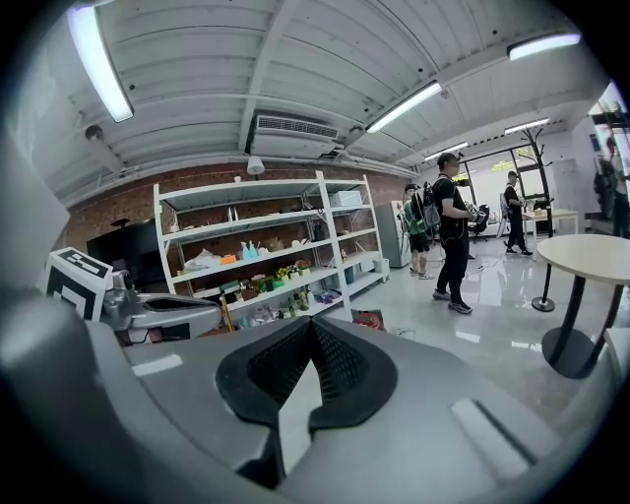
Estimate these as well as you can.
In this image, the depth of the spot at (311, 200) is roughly 2.43 m.
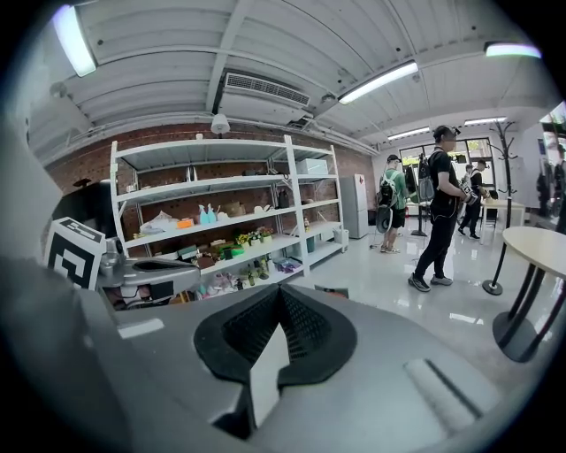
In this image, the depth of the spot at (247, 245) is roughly 1.57 m.
